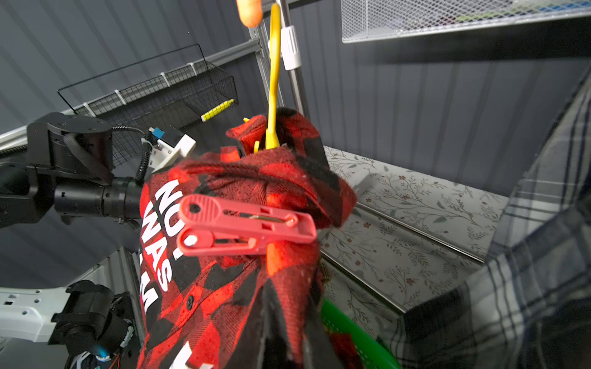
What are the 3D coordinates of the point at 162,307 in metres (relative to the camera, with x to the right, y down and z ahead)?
(-0.099, 0.094, 0.165)

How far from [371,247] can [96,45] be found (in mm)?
805

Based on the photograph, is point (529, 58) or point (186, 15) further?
point (186, 15)

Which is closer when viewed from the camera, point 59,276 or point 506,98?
point 506,98

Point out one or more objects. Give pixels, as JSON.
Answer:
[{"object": "red clothespin", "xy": [246, 225]}, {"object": "yellow hanger", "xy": [275, 80]}]

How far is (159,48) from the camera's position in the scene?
1.963 ft

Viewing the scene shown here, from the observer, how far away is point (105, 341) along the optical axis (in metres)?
0.401

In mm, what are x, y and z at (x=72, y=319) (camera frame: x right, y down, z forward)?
(-363, 219, 350)

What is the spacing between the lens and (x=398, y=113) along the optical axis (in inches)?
21.67

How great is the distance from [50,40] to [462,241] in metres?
0.984

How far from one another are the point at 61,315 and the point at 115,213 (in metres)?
0.234

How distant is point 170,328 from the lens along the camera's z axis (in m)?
0.145

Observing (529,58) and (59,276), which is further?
(59,276)

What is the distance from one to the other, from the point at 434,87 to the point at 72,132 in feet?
2.068

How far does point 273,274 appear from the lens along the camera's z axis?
0.252 ft

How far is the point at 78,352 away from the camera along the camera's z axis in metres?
0.369

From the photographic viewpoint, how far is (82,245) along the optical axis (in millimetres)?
616

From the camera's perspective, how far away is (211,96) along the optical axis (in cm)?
71.2
